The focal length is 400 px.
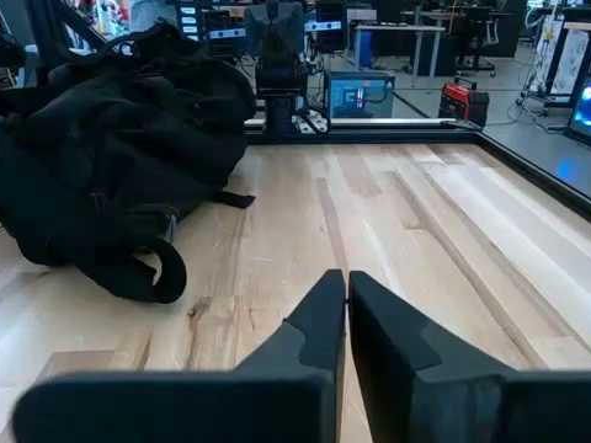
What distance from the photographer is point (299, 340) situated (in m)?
0.066

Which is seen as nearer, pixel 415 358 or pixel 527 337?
pixel 415 358

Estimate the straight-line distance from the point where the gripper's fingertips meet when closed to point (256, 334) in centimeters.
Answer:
20.6

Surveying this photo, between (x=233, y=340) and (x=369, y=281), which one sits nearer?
(x=369, y=281)

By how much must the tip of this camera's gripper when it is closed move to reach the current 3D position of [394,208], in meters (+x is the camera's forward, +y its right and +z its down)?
(0.364, 0.104, -0.034)

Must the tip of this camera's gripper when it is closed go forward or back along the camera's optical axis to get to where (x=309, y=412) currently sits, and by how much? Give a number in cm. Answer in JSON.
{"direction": "back", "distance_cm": 7.5}

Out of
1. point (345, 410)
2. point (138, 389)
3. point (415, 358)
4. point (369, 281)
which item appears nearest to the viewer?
point (138, 389)

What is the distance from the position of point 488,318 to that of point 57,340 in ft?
1.072

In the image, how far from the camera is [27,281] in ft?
1.139

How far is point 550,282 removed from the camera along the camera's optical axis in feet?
1.157

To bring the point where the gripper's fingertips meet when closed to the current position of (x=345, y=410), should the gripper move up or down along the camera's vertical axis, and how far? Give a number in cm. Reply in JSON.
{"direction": "down", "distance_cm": 9.7}

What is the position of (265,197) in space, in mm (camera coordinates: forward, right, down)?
(493, -37, -30)

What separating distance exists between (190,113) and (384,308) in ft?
1.344

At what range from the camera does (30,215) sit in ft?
1.000

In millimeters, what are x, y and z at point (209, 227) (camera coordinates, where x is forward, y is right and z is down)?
(430, -91, 6)

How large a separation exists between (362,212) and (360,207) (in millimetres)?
14

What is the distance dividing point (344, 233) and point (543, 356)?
8.30 inches

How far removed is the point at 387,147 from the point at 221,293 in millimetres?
430

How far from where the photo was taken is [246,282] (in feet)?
1.151

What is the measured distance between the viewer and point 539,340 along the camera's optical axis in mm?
293

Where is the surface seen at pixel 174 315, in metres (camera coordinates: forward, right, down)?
(0.314, -0.094, 0.073)

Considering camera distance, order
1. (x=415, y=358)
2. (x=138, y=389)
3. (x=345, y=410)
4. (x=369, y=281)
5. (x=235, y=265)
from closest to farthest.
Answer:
(x=138, y=389), (x=415, y=358), (x=369, y=281), (x=345, y=410), (x=235, y=265)

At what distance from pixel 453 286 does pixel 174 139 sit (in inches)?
11.57

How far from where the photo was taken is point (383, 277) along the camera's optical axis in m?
0.359

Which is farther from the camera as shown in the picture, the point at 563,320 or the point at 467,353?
the point at 563,320

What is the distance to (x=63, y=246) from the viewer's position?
322 mm

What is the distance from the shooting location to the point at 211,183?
1.512 ft
